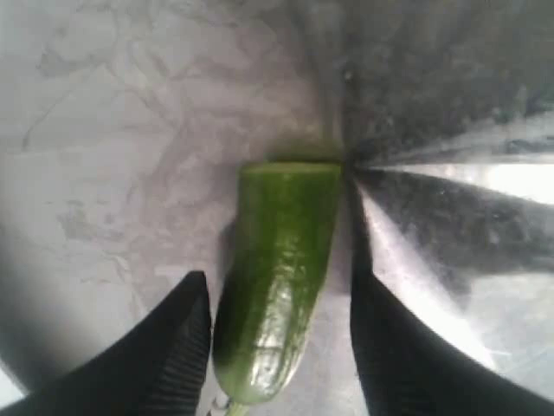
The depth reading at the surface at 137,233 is 130 mm.
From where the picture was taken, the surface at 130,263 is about 134 mm away.
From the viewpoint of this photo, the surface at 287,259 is 99 mm away.
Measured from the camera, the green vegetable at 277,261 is 99 mm away.
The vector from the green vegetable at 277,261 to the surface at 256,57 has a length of 51 mm.
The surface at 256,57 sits 107 mm from the camera.
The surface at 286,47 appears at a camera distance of 105 mm.
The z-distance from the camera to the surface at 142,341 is 81 mm.
